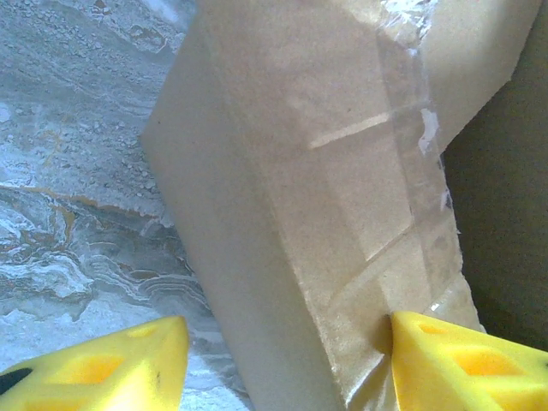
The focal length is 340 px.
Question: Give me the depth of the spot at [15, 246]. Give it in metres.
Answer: 0.172 m

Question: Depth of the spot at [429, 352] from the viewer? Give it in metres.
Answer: 0.067 m

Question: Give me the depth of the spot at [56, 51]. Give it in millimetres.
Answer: 185 mm

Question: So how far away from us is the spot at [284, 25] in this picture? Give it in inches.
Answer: 3.2 in

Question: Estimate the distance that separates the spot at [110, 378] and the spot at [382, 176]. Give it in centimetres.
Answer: 8.4 cm

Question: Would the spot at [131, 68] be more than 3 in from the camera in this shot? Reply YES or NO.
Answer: YES

